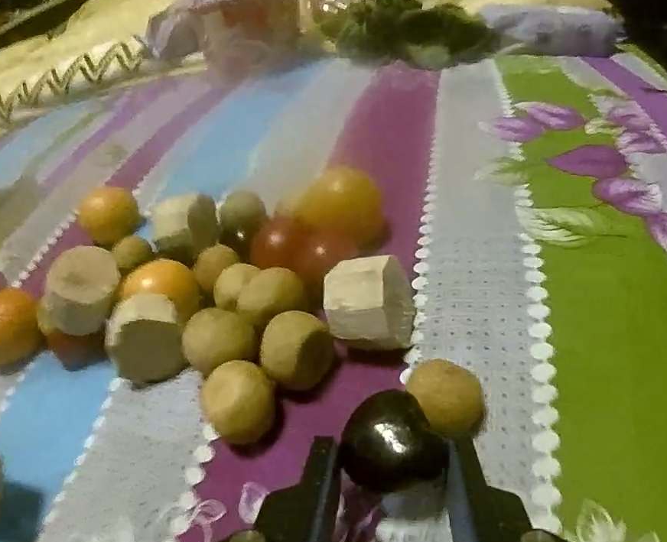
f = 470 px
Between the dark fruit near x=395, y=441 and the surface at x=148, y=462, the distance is 0.094 m.
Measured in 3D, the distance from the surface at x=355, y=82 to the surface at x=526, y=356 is 0.328 m.
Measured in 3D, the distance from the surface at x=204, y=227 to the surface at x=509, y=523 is 0.204 m.
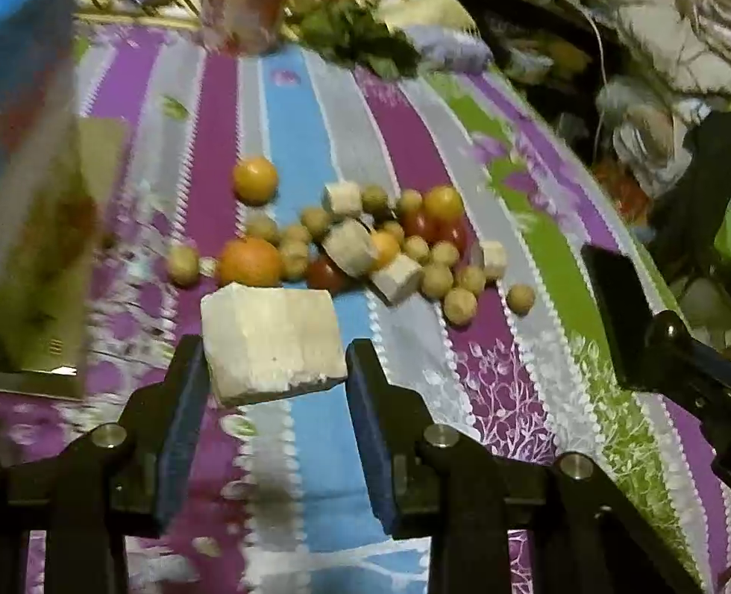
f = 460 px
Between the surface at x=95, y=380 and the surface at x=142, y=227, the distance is 0.118 m.
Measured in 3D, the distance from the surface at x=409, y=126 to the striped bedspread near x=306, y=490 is 0.402 m.
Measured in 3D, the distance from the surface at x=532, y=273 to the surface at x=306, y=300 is 0.327 m.
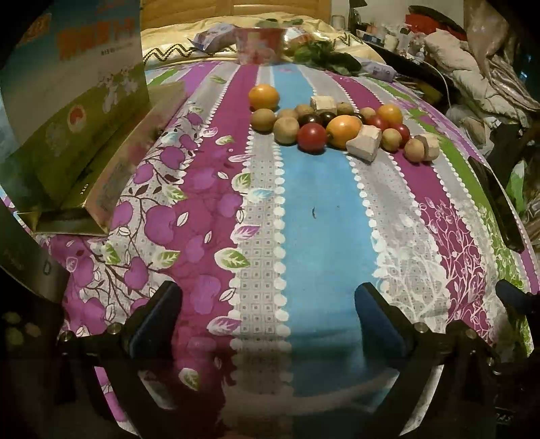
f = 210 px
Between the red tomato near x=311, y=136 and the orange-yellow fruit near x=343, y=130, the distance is 0.035 m.
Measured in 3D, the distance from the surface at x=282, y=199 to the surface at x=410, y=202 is 0.112 m.
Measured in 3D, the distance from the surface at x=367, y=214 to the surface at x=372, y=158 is 0.062 m.
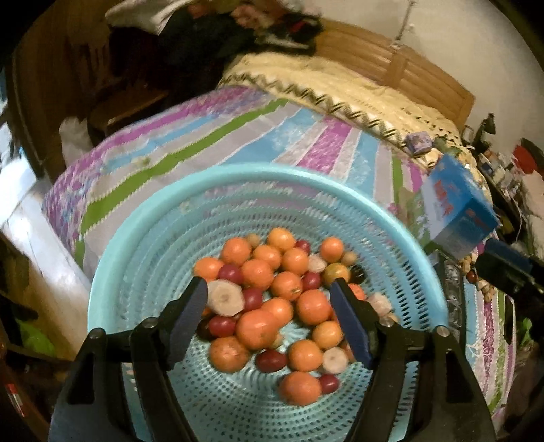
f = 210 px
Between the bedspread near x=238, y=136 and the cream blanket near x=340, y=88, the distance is 0.682 m.
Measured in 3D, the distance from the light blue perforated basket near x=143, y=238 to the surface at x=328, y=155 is 0.475 m.
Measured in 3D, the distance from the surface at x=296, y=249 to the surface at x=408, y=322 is 0.178 m.
